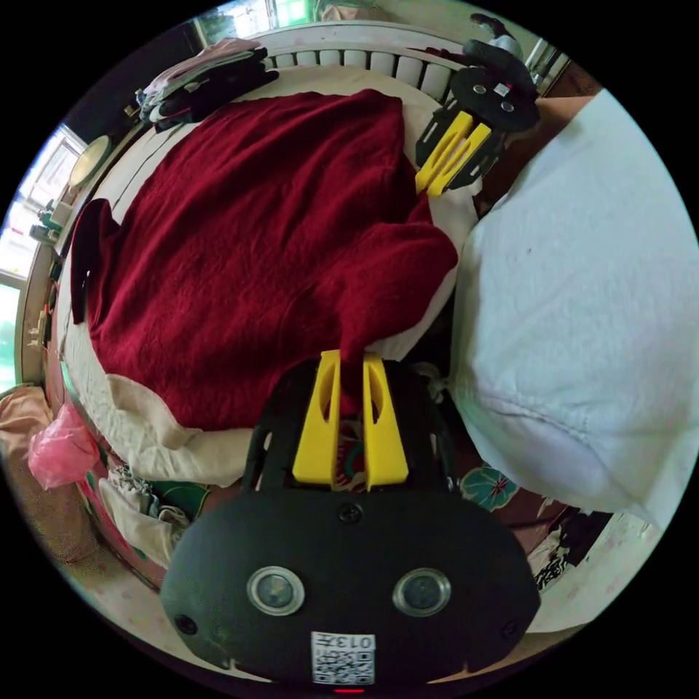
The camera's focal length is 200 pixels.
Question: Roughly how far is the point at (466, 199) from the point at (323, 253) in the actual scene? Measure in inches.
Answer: I get 8.6in.

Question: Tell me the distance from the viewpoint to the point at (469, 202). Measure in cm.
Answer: That's 20.8cm.

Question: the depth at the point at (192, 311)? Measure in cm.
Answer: 18.5cm, roughly.

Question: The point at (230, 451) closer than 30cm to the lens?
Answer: yes

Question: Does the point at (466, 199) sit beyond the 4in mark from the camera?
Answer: yes

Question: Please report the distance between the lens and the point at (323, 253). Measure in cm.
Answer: About 18.0cm.

